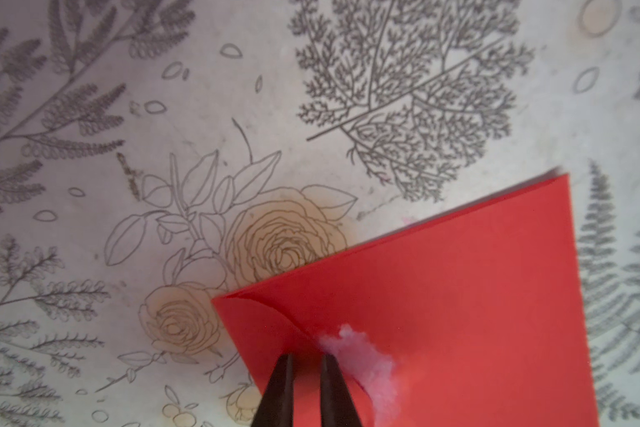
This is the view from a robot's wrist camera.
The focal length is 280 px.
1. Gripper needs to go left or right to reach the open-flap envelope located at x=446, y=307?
Right.
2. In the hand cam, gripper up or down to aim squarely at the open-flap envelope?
Up.
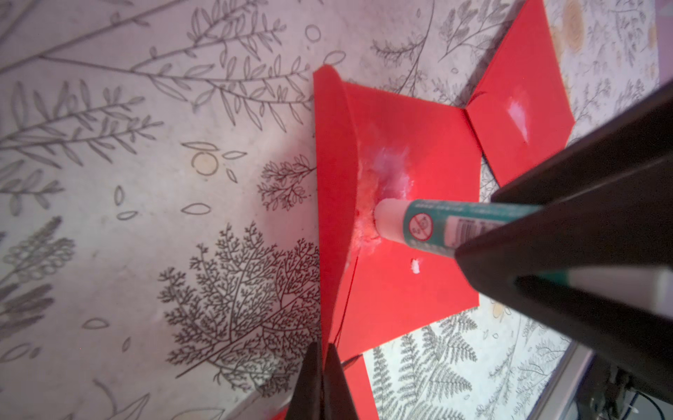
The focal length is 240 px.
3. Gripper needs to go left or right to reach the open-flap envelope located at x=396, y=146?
Right.
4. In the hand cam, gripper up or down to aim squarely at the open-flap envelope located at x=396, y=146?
Up.
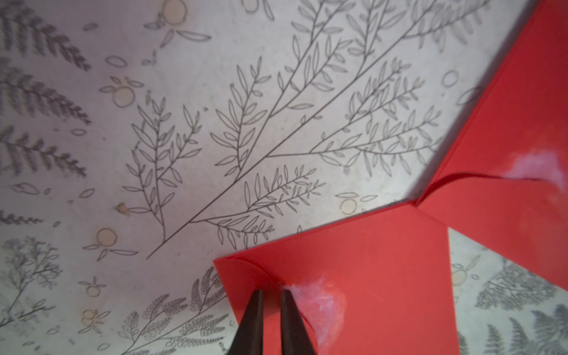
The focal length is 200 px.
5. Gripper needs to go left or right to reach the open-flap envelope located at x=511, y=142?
Right.
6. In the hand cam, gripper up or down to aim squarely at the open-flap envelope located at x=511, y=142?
Up.
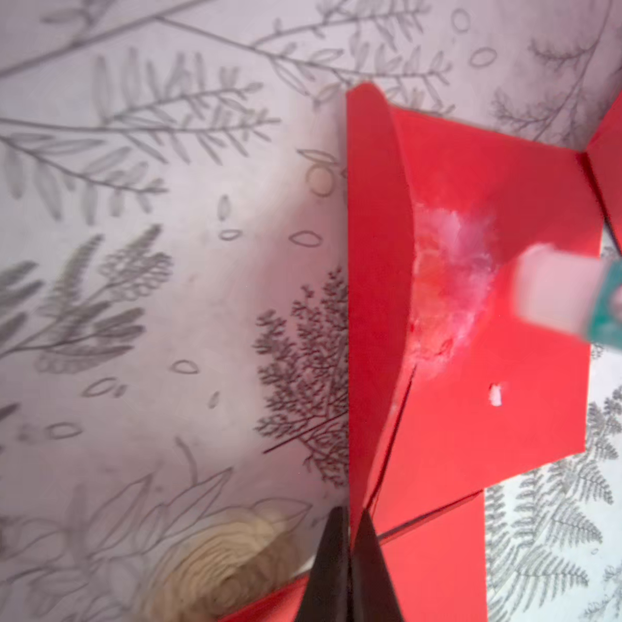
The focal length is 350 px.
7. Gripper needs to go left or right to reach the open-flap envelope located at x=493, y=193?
Right.
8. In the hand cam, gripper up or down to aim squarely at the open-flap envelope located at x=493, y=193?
Up.
